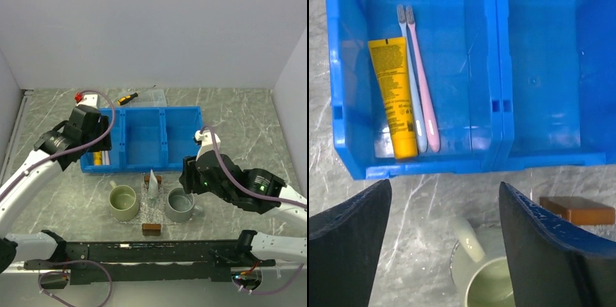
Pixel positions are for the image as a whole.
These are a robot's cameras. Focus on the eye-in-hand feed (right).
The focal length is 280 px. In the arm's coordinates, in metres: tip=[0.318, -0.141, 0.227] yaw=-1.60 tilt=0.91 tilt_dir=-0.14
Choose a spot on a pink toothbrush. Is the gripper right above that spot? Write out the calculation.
Pink toothbrush: at (424, 89)
Going straight down, the gripper lands at: (430, 173)
Gap right in the image ≈ -0.007 m
Gap up in the image ≈ 0.104 m
Image right, in the arm's axes = (cos(yaw), sin(yaw)) = (cos(-1.60), sin(-1.60)) = (-0.029, -1.000)
Image up, in the arm's axes = (-sin(yaw), cos(yaw)) = (1.000, -0.029)
Move = gap right * image right + gap up * image up = -0.007 * (-0.029, -1.000) + 0.104 * (1.000, -0.029) = (0.104, 0.004) m
Goal = tip + move = (0.318, -0.141) + (0.104, 0.004) = (0.422, -0.137) m
Distance to move = sqrt(0.104^2 + 0.004^2) = 0.104 m
Lined up (within 0.02 m)? 0.104 >= 0.02, so no
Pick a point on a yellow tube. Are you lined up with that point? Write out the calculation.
Yellow tube: at (395, 96)
Going straight down, the gripper lands at: (430, 173)
Gap right in the image ≈ -0.043 m
Gap up in the image ≈ 0.091 m
Image right, in the arm's axes = (cos(yaw), sin(yaw)) = (cos(-1.60), sin(-1.60)) = (-0.029, -1.000)
Image up, in the arm's axes = (-sin(yaw), cos(yaw)) = (1.000, -0.029)
Move = gap right * image right + gap up * image up = -0.043 * (-0.029, -1.000) + 0.091 * (1.000, -0.029) = (0.092, 0.040) m
Goal = tip + move = (0.318, -0.141) + (0.092, 0.040) = (0.410, -0.101) m
Distance to move = sqrt(0.092^2 + 0.040^2) = 0.100 m
Lined up (within 0.02 m)? 0.100 >= 0.02, so no
